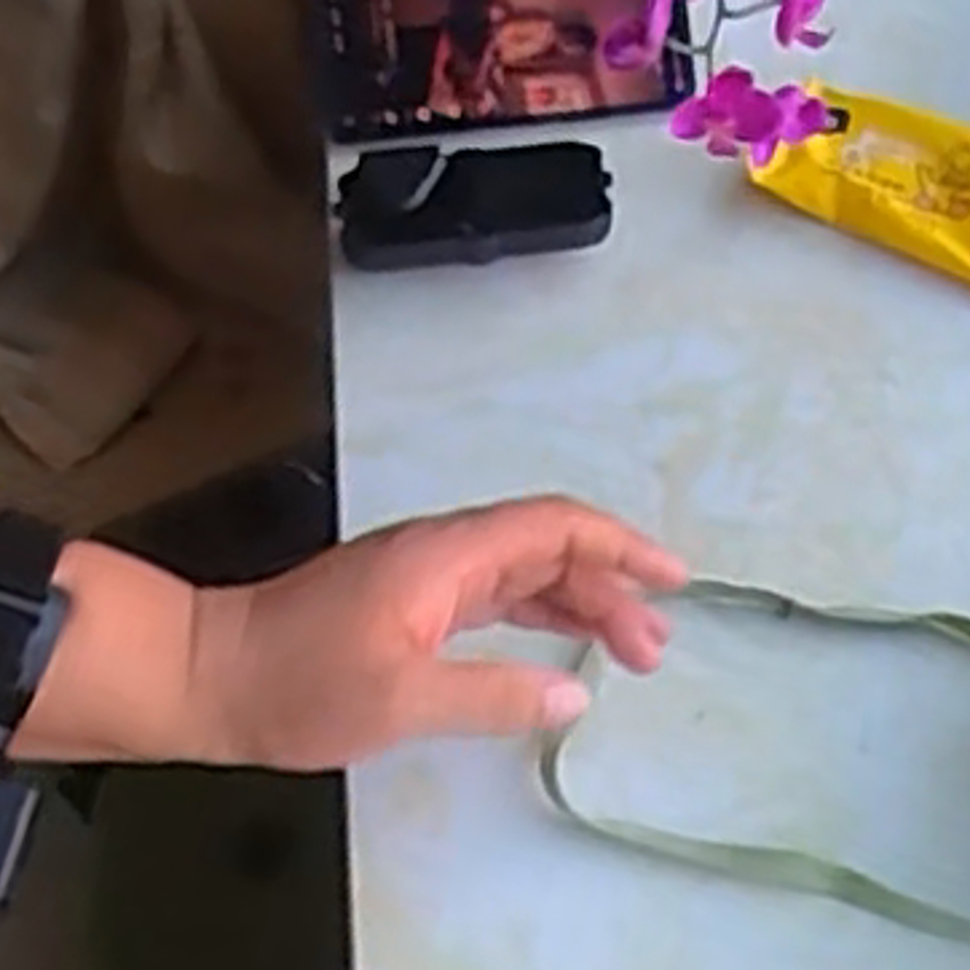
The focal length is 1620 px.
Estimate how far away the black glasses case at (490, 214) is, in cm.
67.2
